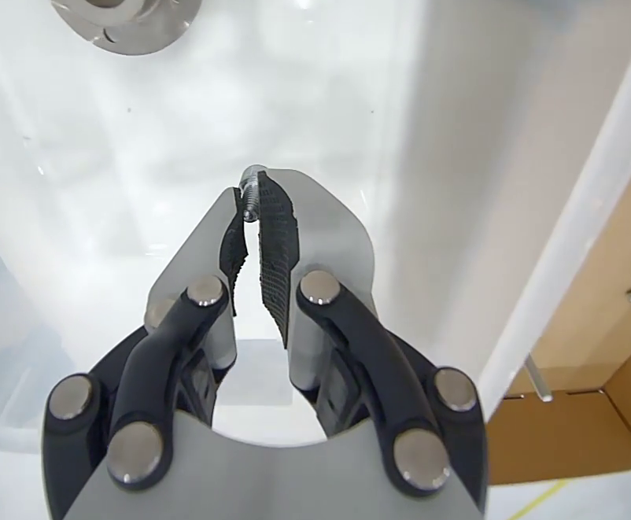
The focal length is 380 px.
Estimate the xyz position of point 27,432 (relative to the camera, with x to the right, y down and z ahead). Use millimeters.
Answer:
(-118, 71, 153)

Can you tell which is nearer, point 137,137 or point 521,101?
point 521,101

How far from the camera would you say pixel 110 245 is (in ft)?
0.678

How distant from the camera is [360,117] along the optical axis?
159 millimetres

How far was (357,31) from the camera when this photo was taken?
0.133 meters

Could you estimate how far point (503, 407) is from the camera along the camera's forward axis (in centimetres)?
34.3

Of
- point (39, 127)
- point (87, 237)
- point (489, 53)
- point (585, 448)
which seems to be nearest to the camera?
point (489, 53)

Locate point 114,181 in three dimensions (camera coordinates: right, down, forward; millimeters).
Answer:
(-101, -38, 176)

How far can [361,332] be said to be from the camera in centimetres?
8.3

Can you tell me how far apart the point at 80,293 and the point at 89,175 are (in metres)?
0.073

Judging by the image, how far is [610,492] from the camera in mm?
3436

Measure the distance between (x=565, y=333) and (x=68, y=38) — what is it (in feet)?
1.136

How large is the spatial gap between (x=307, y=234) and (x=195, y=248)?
0.099 feet

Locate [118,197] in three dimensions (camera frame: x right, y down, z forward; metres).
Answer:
(-0.102, -0.031, 0.183)

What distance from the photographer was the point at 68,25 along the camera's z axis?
0.115 meters

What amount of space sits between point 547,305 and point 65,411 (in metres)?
0.108

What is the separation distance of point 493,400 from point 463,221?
0.058 m

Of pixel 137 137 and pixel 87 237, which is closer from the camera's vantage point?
pixel 137 137

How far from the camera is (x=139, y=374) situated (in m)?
0.071

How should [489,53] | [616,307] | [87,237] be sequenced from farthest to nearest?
1. [616,307]
2. [87,237]
3. [489,53]

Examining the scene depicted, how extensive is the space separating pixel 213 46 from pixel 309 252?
95 millimetres

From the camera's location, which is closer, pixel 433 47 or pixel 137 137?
pixel 433 47

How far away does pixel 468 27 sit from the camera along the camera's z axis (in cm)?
11.3
